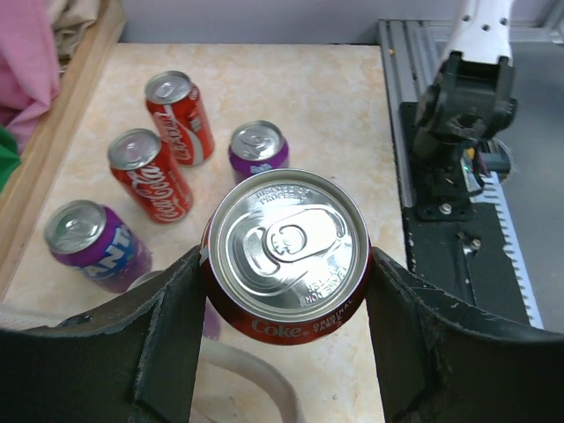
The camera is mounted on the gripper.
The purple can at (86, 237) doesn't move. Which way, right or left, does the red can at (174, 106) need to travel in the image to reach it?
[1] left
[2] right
1
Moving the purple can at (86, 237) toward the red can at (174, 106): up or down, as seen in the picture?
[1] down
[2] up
2
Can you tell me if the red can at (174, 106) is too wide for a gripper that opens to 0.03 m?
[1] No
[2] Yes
2
